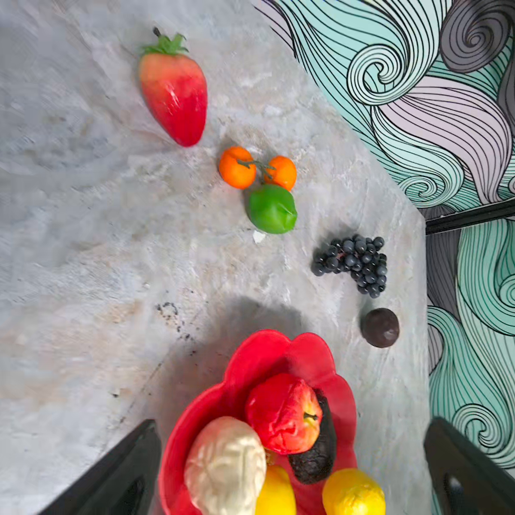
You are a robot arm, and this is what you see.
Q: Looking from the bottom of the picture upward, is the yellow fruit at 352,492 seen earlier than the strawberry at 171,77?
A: yes
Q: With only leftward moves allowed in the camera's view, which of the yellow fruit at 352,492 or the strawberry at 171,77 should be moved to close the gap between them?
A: the yellow fruit
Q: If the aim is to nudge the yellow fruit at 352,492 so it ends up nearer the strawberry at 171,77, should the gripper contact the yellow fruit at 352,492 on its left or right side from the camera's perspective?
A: right
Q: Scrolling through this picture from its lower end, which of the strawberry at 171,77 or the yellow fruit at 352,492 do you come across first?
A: the yellow fruit
